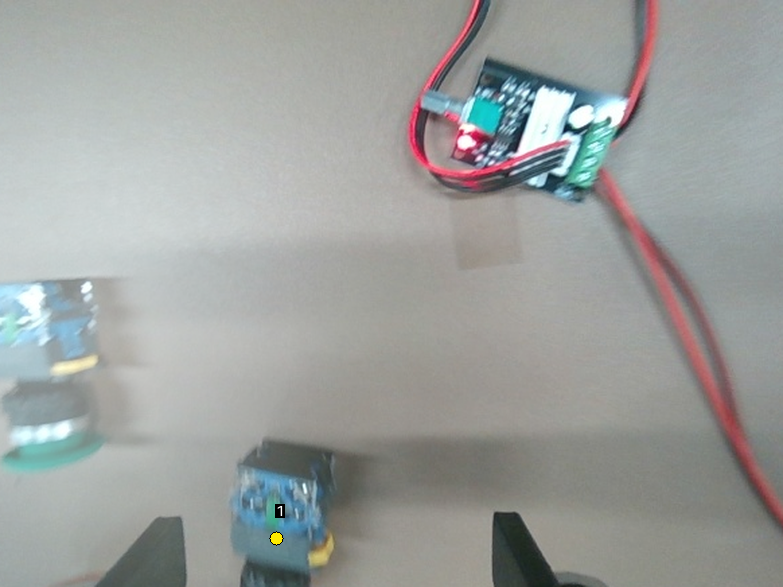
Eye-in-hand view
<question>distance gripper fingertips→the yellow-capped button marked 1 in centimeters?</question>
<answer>5.1 centimeters</answer>
